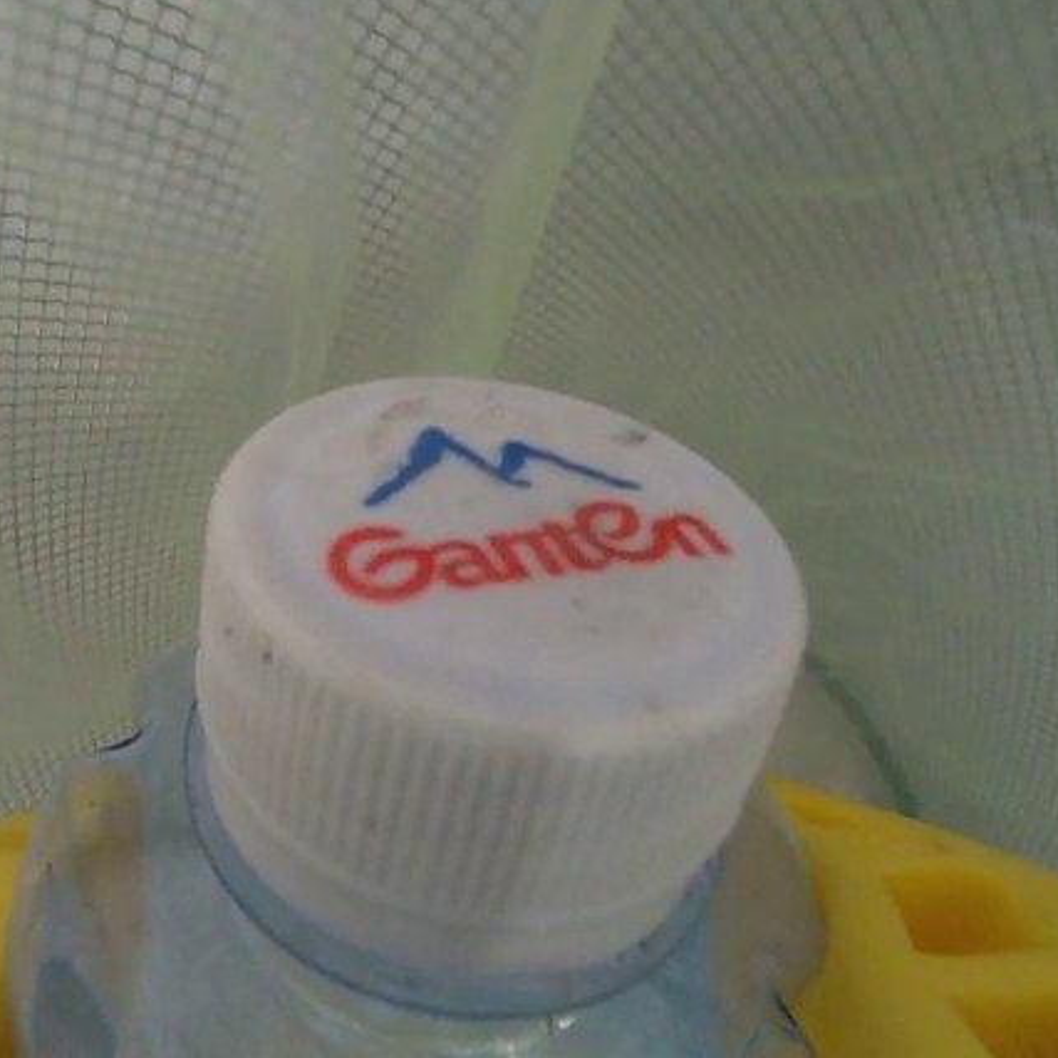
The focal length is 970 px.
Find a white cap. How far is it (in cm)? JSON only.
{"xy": [504, 625], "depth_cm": 6.0}
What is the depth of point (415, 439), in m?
0.07
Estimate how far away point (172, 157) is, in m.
0.11
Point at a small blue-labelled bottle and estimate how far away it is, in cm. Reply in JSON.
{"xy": [439, 804], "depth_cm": 5.7}
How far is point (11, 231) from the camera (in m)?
0.11
